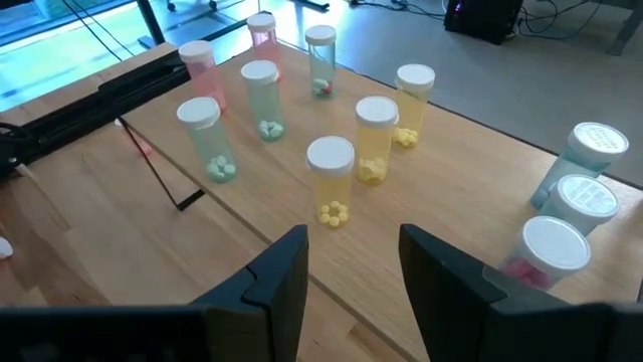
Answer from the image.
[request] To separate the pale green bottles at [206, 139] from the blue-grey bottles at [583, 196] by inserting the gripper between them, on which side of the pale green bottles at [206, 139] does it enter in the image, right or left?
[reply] right
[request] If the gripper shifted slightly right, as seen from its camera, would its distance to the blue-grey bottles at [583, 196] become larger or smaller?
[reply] smaller
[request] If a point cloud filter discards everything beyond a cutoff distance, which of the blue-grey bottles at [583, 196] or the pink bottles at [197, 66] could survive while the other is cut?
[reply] the blue-grey bottles
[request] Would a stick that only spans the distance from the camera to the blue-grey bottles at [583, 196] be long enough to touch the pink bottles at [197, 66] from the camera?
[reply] no
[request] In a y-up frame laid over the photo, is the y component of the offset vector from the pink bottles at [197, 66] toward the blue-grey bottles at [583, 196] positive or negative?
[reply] negative
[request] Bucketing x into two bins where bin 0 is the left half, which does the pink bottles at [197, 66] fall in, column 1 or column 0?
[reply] column 0
